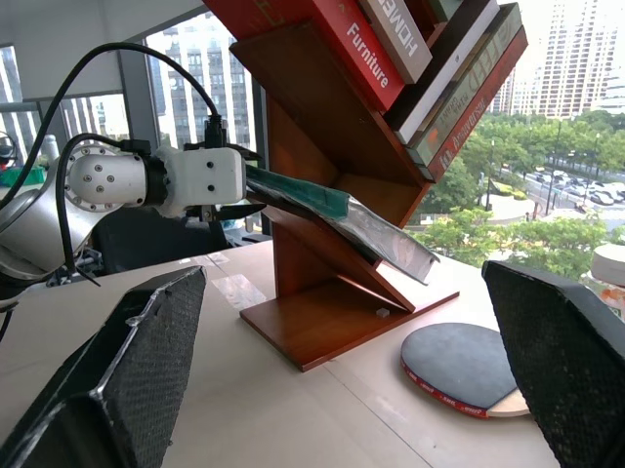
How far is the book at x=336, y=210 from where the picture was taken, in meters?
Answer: 0.34
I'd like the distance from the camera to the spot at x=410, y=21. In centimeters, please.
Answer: 36
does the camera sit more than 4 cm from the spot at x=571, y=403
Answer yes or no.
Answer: yes
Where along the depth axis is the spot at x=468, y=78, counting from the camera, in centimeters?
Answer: 42
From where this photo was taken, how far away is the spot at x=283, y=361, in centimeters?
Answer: 46
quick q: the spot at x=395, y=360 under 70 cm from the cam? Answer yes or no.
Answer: yes
